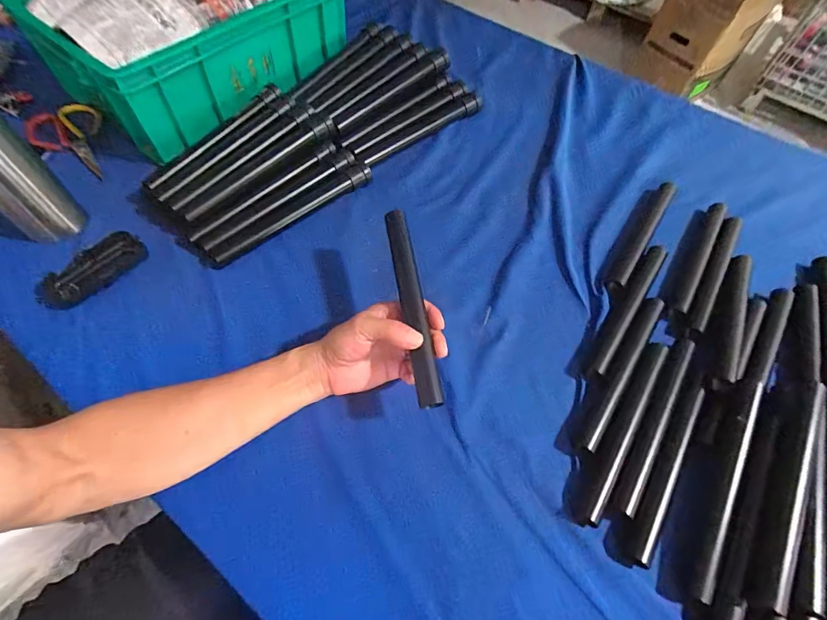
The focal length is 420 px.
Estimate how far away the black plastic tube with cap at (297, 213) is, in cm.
58.0
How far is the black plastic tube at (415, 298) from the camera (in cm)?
42.8
